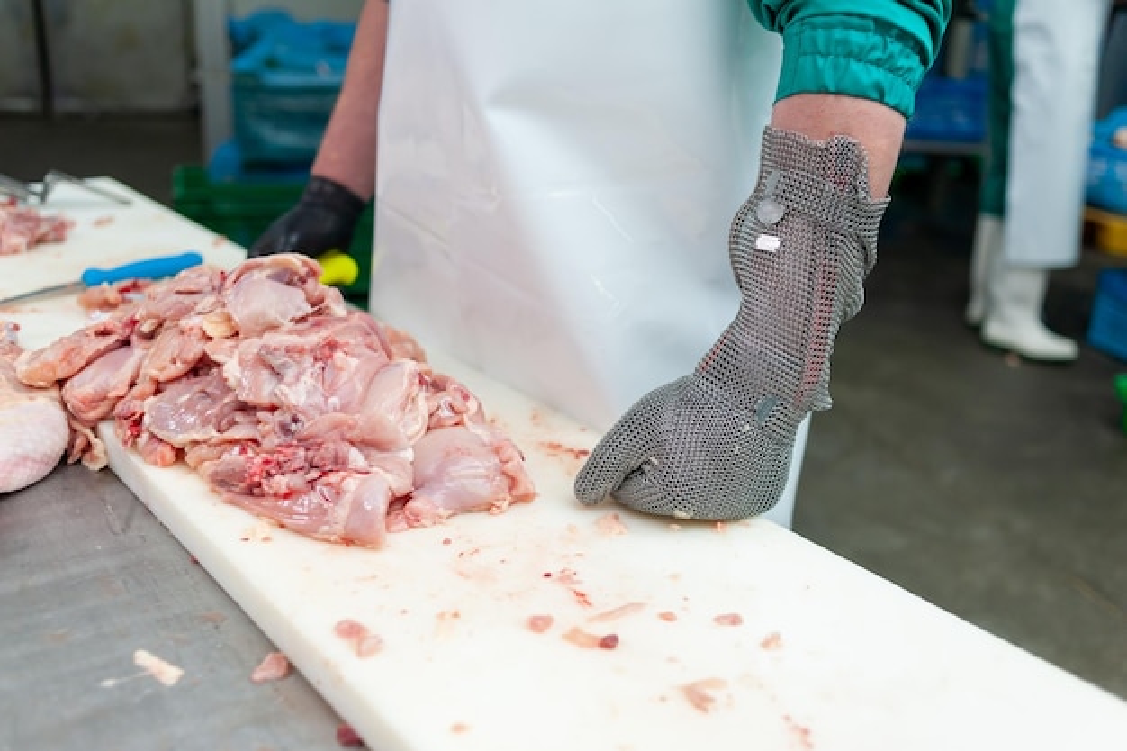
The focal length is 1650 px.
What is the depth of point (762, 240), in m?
1.31
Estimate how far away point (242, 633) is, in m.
1.23
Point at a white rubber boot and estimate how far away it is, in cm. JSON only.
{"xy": [982, 265], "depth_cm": 323.7}
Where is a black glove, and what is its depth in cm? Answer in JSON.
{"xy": [314, 222], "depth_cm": 169.4}
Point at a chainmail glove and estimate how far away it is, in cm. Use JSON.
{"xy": [758, 352], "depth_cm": 131.7}
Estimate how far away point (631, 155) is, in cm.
144.3
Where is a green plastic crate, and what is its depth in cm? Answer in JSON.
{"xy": [258, 215], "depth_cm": 213.1}
